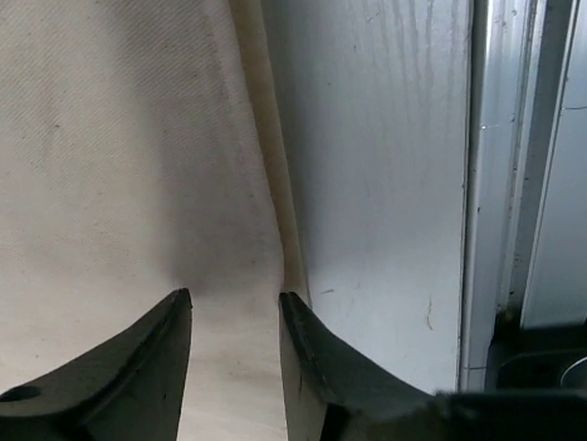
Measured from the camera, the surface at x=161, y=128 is 0.118 metres away.
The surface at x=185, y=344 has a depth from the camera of 0.137 metres.
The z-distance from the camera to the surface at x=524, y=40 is 0.111 metres.
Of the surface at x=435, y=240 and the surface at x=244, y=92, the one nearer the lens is the surface at x=244, y=92.
